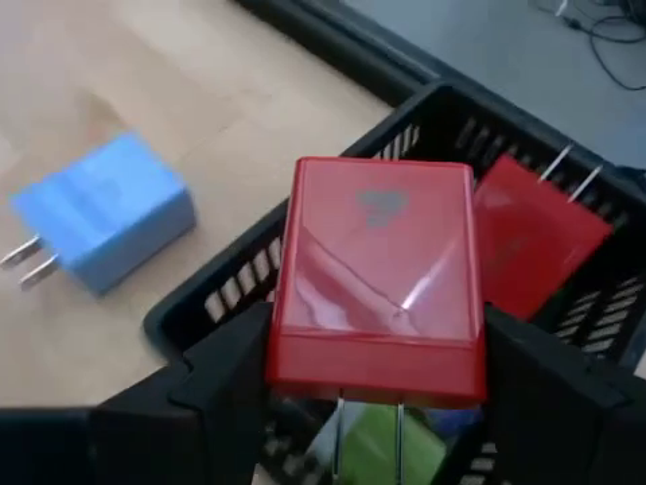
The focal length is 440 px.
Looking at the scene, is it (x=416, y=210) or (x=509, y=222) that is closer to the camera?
(x=416, y=210)

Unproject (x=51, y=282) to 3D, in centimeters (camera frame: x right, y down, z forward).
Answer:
(-11.4, 1.7, 18.2)

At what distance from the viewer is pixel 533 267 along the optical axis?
154mm

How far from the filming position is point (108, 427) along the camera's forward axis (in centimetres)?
3.9

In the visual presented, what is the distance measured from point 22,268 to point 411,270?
173mm

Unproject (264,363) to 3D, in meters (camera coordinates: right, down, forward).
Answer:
(-0.012, 0.025, 0.090)

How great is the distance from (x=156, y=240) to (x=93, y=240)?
0.026 meters

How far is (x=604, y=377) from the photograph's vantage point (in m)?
0.065

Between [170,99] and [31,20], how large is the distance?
11.2 centimetres

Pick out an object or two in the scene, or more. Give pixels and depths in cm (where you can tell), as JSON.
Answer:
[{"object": "red plug-like block", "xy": [377, 275], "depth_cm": 9.3}, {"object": "small black mesh tray", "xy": [592, 202]}]

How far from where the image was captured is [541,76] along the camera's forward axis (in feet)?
5.268

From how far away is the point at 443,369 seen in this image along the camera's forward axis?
0.085 metres

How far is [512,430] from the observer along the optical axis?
0.080 metres

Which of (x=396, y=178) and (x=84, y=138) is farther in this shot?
(x=84, y=138)

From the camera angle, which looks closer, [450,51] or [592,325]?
[592,325]

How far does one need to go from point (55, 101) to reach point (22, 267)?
0.100 metres

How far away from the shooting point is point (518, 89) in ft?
5.104

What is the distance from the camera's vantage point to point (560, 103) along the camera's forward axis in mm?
1536
